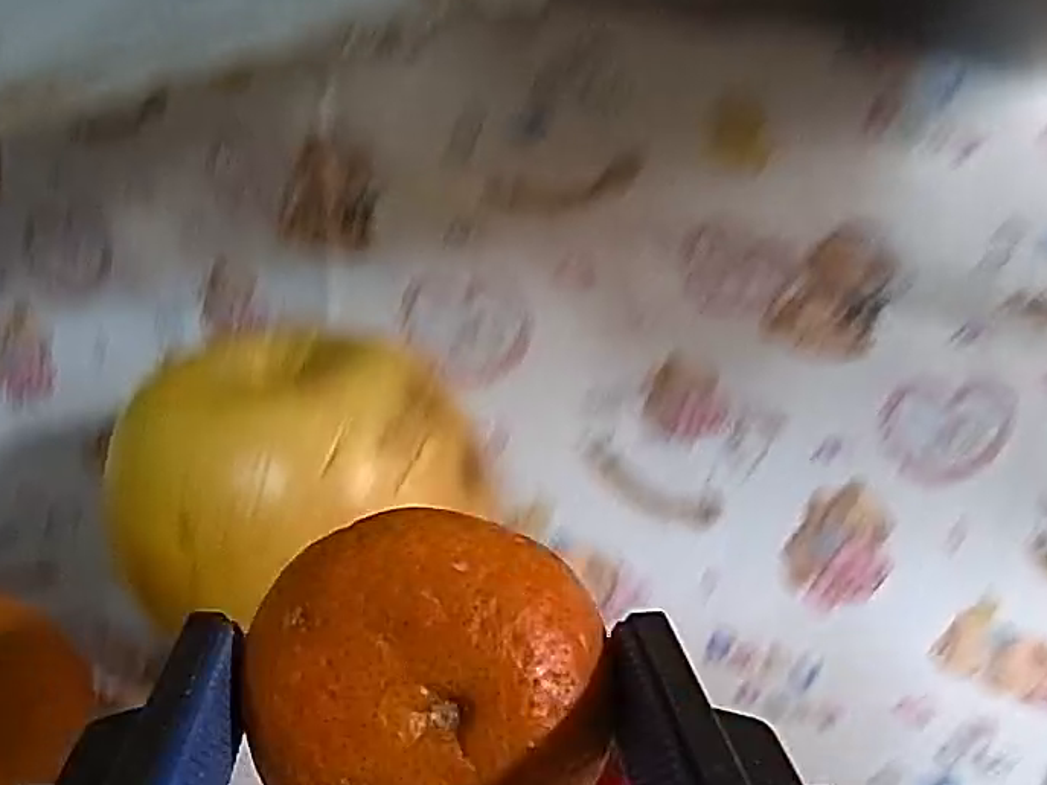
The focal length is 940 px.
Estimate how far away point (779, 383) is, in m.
0.23
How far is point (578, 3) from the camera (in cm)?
20.6
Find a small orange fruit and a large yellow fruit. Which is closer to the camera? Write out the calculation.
Small orange fruit: pixel (422, 680), depth ≈ 10.5 cm
Large yellow fruit: pixel (253, 445), depth ≈ 18.1 cm
Comparison: 10.5 < 18.1
Closer: small orange fruit
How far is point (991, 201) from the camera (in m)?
0.18
